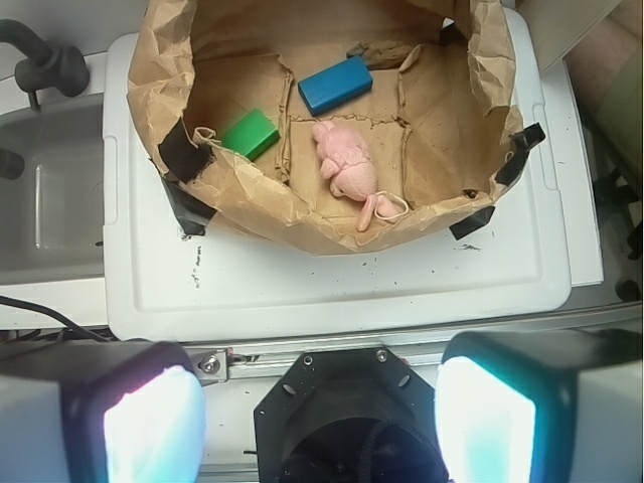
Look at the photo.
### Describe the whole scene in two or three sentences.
An open, crumpled brown paper bag with black tape on its edge sits on a white plastic surface, with a pink soft toy and two coloured blocks inside. A grey sink with a dark tap is on the left. Parts of the gripper, with two brightly glowing pads and a black mount, fill the bottom of the view.

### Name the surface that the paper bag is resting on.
A white plastic surface

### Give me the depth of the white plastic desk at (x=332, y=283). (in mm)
286

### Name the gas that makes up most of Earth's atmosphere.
Nitrogen

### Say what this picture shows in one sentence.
A gripper's camera looks down at an open brown paper bag holding a pink plush toy, a blue block and a green block.

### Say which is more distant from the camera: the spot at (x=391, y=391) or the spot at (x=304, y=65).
spot at (x=304, y=65)

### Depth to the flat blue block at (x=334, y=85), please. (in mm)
287

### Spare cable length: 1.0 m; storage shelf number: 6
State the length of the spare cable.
1.0 m

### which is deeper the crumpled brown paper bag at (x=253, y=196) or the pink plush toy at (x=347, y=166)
pink plush toy

